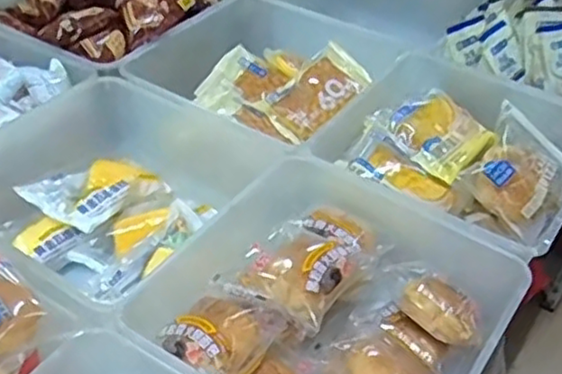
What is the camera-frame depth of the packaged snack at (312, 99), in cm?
92.9
